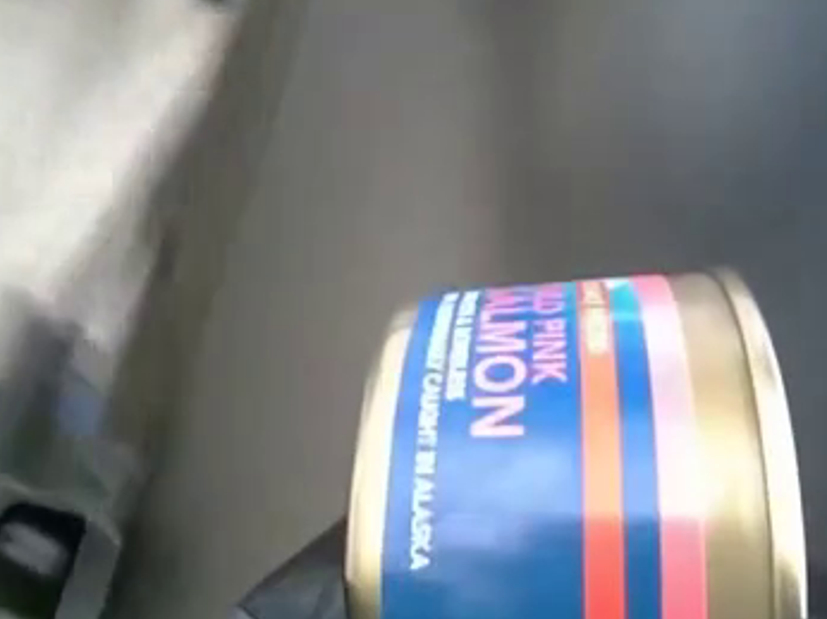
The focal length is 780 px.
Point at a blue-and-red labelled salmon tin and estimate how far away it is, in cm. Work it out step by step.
Position in the image: (577, 550)
Edges: (347, 554), (804, 554)
Size in the image = 804 - 347 = 457 px
True size ≈ 4.6 cm
Distance from the camera = focal length * true size / size in the image = 780 * 4.6 / 457 = 7.9 cm
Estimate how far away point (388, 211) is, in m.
0.22
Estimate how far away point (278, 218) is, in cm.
22.6
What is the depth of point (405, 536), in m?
0.08
